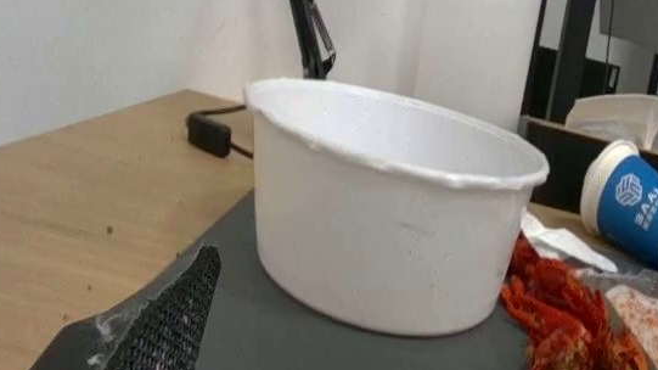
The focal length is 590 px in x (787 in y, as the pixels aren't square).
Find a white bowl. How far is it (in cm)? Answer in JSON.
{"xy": [393, 213], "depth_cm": 33.7}
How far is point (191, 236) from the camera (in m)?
0.43
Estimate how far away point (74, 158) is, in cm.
51.2
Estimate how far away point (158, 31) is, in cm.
85.4
